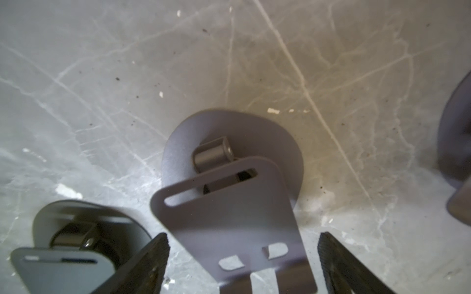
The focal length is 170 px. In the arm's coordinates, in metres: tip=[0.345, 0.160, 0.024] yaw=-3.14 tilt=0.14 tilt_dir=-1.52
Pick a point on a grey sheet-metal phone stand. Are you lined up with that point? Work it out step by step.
Grey sheet-metal phone stand: pixel (87, 238)
Spot straight below the gripper: (241, 221)
Offset right in the picture ≈ -0.093 m
Offset up in the picture ≈ -0.003 m
Picture right, in the arm's axes = (cos(yaw), sin(yaw)) = (cos(-3.14), sin(-3.14)) = (-1.000, -0.002)
Picture up, in the arm's axes = (-sin(yaw), cos(yaw)) = (0.002, -1.000)
Move = offset right * picture right + offset up * picture up = -0.093 * (-1.000, -0.002) + (-0.003) * (0.002, -1.000) = (0.093, 0.003) m
Goal = tip + move = (0.345, 0.160) + (0.093, 0.003) = (0.438, 0.163) m
Length of the move = sqrt(0.093^2 + 0.003^2) = 0.093 m
Lined up (within 0.02 m)? 0.093 >= 0.02, so no
